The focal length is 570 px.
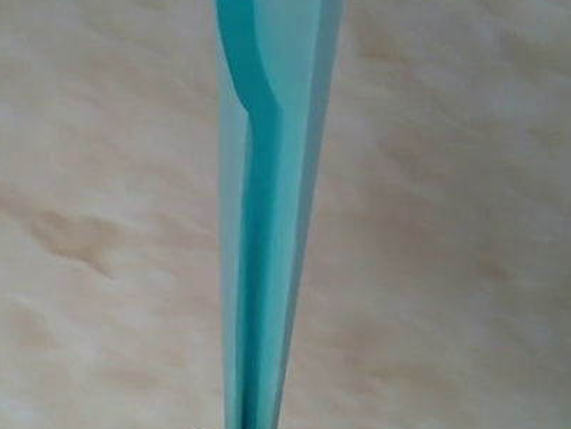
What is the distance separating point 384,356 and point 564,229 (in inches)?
4.82

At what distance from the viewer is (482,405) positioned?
0.928ft

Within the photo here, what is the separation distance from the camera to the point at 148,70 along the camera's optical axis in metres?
0.316

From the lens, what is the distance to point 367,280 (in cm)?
29.5

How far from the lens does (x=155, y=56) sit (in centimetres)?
31.9

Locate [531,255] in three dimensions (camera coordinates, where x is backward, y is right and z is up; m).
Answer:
(-0.308, 0.130, -0.022)

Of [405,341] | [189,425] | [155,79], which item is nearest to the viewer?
[189,425]

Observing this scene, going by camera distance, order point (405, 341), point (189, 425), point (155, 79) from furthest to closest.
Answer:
point (155, 79) > point (405, 341) > point (189, 425)

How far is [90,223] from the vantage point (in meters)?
0.288

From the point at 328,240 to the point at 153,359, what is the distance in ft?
0.355

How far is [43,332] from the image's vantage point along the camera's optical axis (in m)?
0.269

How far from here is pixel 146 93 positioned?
0.312 meters

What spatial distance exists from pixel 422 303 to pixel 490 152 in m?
0.095

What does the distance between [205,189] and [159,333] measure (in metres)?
0.079

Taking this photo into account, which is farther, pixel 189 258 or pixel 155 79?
pixel 155 79

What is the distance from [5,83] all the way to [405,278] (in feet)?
0.796

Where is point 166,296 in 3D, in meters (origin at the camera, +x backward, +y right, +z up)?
(-0.281, -0.061, -0.042)

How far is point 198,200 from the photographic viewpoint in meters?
0.297

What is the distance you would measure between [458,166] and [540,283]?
7.5 cm

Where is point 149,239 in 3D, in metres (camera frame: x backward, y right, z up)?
(-0.288, -0.071, -0.013)

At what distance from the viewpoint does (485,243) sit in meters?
0.307

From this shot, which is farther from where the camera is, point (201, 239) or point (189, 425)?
point (201, 239)
